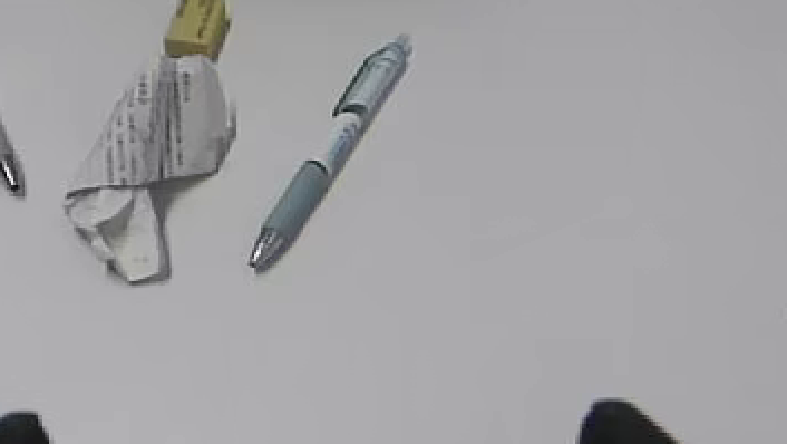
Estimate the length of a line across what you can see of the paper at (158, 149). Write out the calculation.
Actual size ≈ 9.3 cm
Endpoints: (104, 259), (204, 59)
Apparent size = sqrt((204 - 104)^2 + (259 - 59)^2) = 224 px
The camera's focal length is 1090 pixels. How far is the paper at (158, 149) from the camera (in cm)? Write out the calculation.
Depth = focal length * actual size / apparent size = 1090 * 9.3 / 224 = 45.3 cm
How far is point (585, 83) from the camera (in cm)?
48.2
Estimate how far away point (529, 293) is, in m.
0.411
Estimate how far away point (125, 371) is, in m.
0.387
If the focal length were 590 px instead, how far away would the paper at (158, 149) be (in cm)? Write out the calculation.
Depth = focal length * actual size / apparent size = 590 * 9.3 / 224 = 24.5 cm
